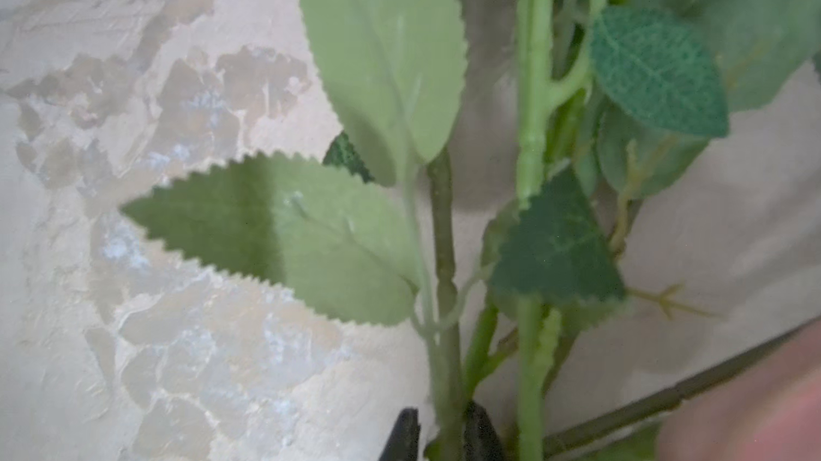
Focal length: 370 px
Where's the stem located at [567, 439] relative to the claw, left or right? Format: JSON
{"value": "right"}
